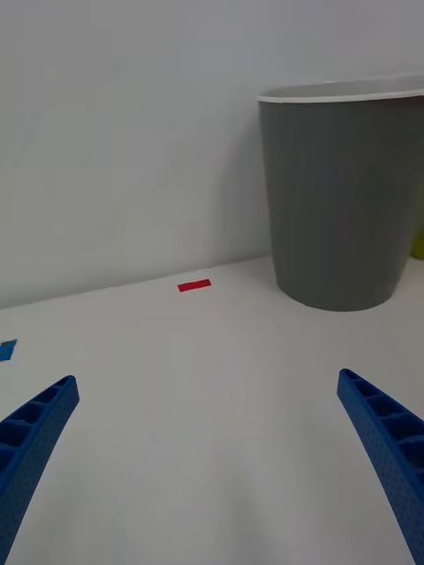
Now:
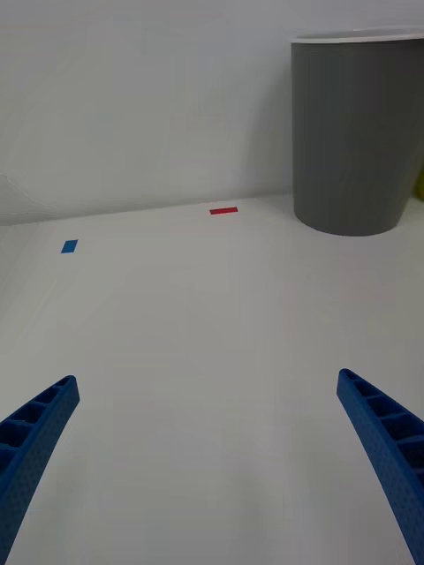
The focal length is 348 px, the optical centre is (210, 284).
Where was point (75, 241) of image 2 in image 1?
[13, 341]
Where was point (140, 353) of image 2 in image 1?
[96, 540]
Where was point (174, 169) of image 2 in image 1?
[132, 241]
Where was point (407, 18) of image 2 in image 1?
[373, 71]
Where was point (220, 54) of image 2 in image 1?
[175, 114]
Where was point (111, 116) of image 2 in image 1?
[51, 189]
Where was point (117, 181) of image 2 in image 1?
[64, 261]
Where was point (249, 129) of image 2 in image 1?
[215, 192]
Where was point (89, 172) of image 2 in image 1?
[29, 254]
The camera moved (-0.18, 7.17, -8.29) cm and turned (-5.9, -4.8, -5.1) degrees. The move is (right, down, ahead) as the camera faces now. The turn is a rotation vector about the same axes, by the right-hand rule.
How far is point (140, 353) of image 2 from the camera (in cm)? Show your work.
In image 1: (96, 540)
Lens distortion: small
Without the rotation = (96, 540) rotated by (5.9, 4.8, 5.1) degrees = (115, 475)
Shift in y = 475 - 353 = 122 px
Pixels from centre = 475 - 284 = 191 px
Depth = (focal length × move down - pixels from centre × move ahead) / shift = (348 × 7.17 - 191 × (-8.29)) / 122 = (2495.16 - (-1583.39)) / 122 = 4078.55 / 122 = 33.4 cm
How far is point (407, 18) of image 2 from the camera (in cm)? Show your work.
In image 1: (373, 71)
Lens distortion: small
Without the rotation = (373, 71) rotated by (5.9, 4.8, 5.1) degrees = (447, 25)
Shift in x = 447 - 407 = 40 px
Pixels from centre = 447 - 210 = 237 px
Depth = (focal length × move right - pixels from centre × move ahead) / shift = (348 × (-0.18) - 237 × (-8.29)) / 40 = (-62.64 - (-1964.73)) / 40 = 1902.09 / 40 = 47.6 cm
